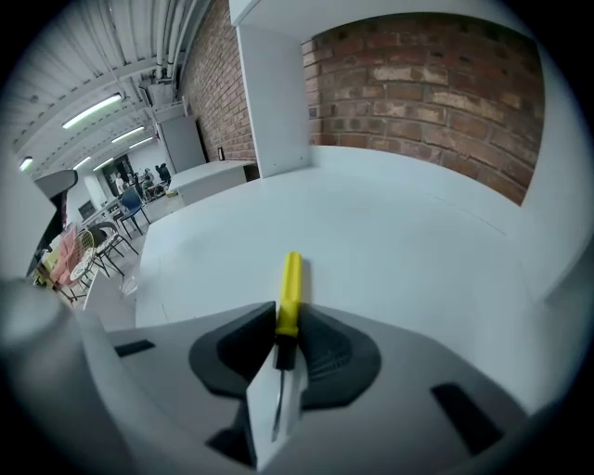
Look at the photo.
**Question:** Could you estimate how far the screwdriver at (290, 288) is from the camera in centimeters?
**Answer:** 11.9 cm

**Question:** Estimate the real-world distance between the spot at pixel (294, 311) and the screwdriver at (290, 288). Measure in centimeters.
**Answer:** 2.1 cm

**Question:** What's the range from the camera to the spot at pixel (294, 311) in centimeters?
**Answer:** 10.5 cm

